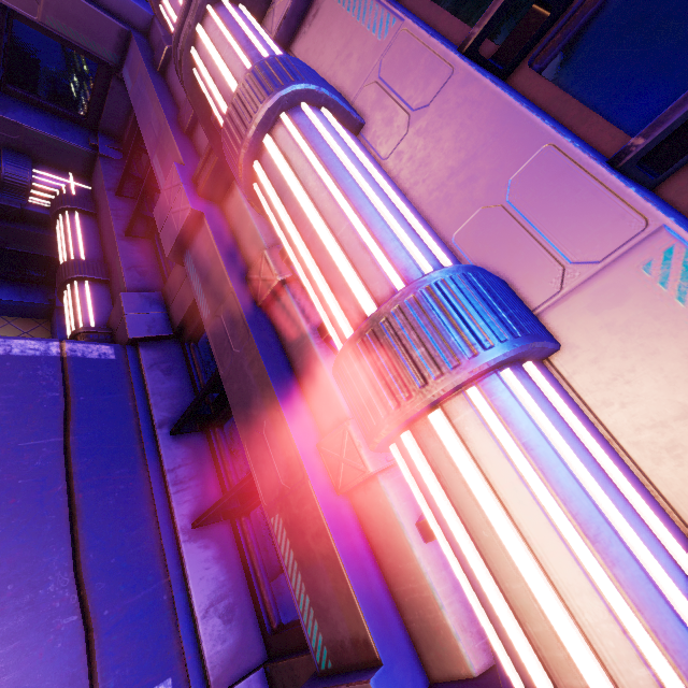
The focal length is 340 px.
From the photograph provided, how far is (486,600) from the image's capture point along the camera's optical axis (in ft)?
3.77

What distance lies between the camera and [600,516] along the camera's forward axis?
0.98 metres

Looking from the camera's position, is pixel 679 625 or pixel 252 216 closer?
pixel 679 625

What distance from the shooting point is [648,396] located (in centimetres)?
128

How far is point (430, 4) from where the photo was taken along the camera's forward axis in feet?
8.52

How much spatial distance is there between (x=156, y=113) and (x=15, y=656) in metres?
6.09

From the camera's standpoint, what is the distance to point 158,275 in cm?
582

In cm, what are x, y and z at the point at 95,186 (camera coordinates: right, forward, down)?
(-509, 704, -322)

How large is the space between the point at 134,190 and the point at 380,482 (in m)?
7.44

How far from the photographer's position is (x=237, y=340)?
10.4 ft

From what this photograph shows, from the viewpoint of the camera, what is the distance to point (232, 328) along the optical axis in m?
3.24

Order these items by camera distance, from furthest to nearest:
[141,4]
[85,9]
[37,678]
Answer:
[141,4] → [85,9] → [37,678]

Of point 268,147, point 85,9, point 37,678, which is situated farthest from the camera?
point 85,9

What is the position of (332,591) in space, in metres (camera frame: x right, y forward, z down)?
(-0.07, 2.26, 1.63)

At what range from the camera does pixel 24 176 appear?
6.39 meters

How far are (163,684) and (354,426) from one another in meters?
3.03

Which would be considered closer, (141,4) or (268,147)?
(268,147)

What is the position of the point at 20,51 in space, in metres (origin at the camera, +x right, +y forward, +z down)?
(-5.63, 5.99, -5.10)

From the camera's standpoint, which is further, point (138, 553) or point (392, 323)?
point (138, 553)

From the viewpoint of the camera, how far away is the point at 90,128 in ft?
23.4

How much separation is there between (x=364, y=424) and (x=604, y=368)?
98 centimetres

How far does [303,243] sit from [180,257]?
2.92 m

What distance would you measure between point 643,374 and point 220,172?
4.05 meters
